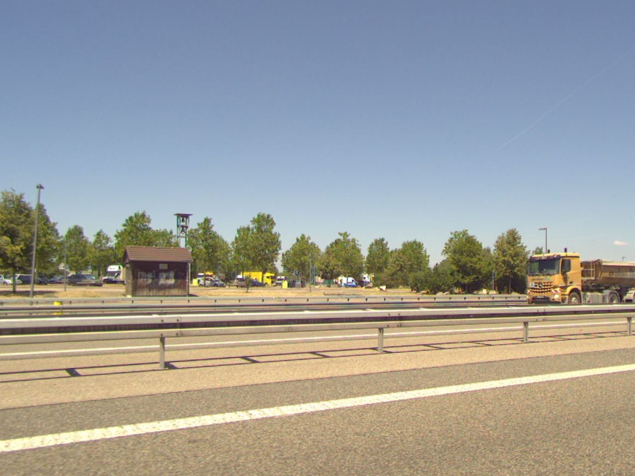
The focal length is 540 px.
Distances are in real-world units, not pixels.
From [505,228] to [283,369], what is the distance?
200 feet

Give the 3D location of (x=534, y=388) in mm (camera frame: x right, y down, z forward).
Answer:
(2770, 1849, 6706)

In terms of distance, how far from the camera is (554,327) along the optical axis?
595 inches

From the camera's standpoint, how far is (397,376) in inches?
286

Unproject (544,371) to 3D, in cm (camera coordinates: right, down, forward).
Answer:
(341, 193, 789)

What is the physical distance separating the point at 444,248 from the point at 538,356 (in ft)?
205

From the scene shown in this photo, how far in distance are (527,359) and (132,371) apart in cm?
628

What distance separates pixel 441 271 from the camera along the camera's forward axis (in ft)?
184

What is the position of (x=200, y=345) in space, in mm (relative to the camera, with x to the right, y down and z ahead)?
(-2331, 2073, 10644)

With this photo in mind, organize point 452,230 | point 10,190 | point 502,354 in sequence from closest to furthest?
1. point 502,354
2. point 10,190
3. point 452,230

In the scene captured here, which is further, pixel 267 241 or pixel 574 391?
pixel 267 241

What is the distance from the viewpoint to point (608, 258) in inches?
1296

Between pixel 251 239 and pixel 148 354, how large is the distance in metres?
64.0

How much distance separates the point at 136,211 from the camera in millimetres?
65422

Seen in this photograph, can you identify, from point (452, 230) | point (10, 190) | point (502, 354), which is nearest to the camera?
point (502, 354)

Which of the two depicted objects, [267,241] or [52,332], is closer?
[52,332]

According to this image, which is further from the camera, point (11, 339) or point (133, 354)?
point (133, 354)

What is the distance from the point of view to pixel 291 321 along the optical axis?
866cm

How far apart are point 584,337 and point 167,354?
30.6ft

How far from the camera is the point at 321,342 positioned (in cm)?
1106

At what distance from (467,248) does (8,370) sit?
55.7 meters

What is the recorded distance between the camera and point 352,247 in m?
78.7

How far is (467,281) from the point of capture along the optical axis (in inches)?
2318
